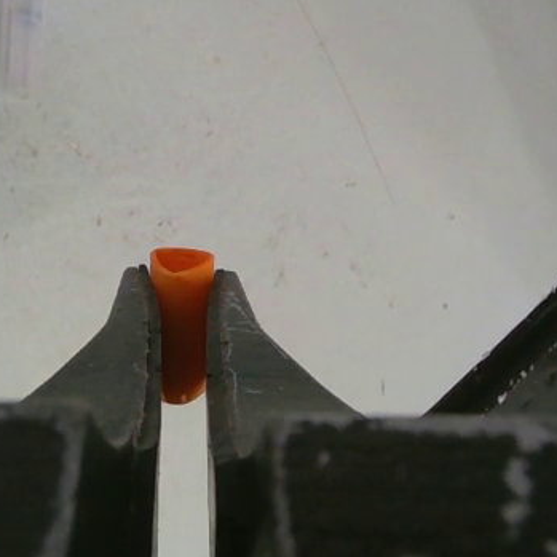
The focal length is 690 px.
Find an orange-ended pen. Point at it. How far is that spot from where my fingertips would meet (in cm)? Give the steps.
Where the fingertips would meet: pixel (188, 287), depth ≈ 14.9 cm
Orange-ended pen: pixel (182, 267), depth ≈ 13.1 cm
Ahead = object depth − fingertip depth = 13.1 − 14.9 = -1.8 cm
Right of the fingertips ≈ -0.1 cm
Down from the fingertips ≈ -0.6 cm
Distance = √(ahead² + right² + down²) = √((-1.8)² + (-0.1)² + (-0.6)²) = 1.9 cm
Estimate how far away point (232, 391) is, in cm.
8.3
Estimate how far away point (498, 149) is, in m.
0.365
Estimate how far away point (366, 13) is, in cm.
33.3
